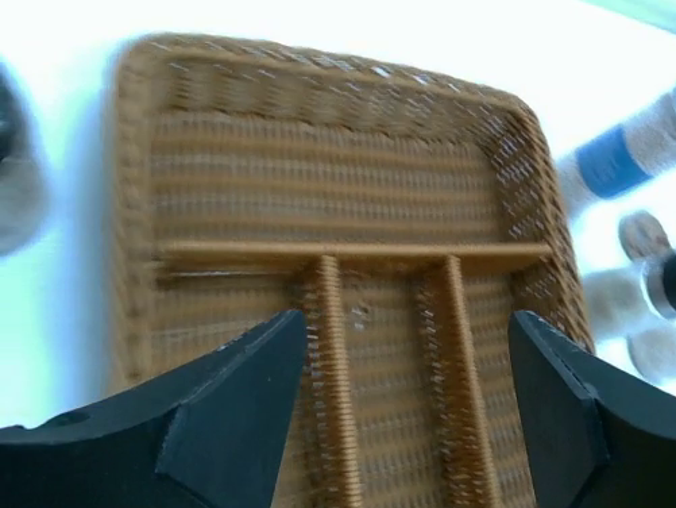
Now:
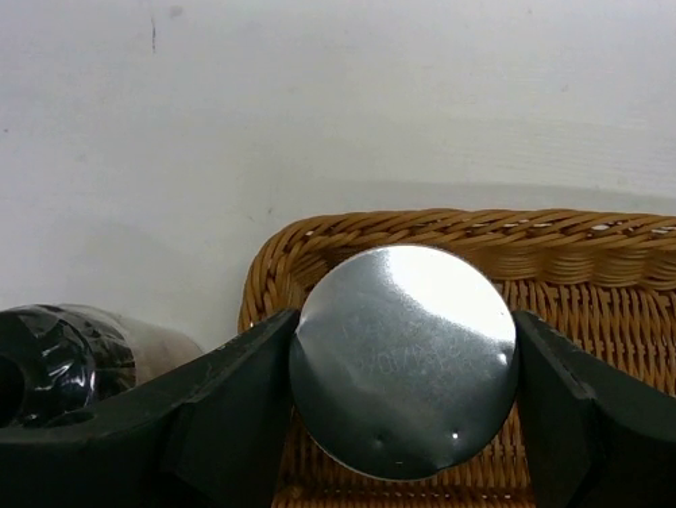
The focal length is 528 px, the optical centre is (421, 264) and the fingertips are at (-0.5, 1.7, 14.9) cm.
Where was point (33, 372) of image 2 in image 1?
out of view
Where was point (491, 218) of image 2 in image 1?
[306, 54]
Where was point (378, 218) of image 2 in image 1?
[223, 41]
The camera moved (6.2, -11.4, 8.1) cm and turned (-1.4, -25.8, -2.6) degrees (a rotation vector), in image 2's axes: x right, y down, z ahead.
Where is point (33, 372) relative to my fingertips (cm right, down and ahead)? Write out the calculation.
Same point in image 1: out of view, so can't triangulate
Depth by eye ≈ 16.0 cm
Right of the camera ≈ -12.0 cm
Down from the camera ≈ 3.3 cm
From the fingertips = (right, down, depth) − fingertips = (-12.0, 3.3, 16.0) − (-0.5, 1.7, 14.9) = (-11.5, 1.6, 1.1) cm
Is that point where the fingertips would close? no
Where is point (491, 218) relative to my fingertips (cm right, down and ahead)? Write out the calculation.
Same point in image 1: (306, 54)
Lens distortion: small
Without the rotation = (306, 54) rotated by (1.4, 25.8, 2.6) degrees = (558, 37)
Disparity in y = 37 − 218 = -181 px
Pixels from centre = 37 − 264 = -227 px
Depth = (focal length × move down − pixels from centre × move ahead) / disparity = (528 × (-11.4) − (-227) × 8.1) / (-181) = (-6019.2 − (-1838.7)) / (-181) = -4180.5 / (-181) = 23.1 cm
Right of the camera = (x − centre x) × depth / focal length = (491 − 421) × 23.1 / 528 = 3.1 cm
Down from the camera = (y − centre y) × depth / focal length = (218 − 264) × 23.1 / 528 = -2.0 cm
From the fingertips = (right, down, depth) − fingertips = (3.1, -2.0, 23.1) − (-0.5, 1.7, 14.9) = (3.6, -3.7, 8.2) cm
Is that point where the fingertips would close? no
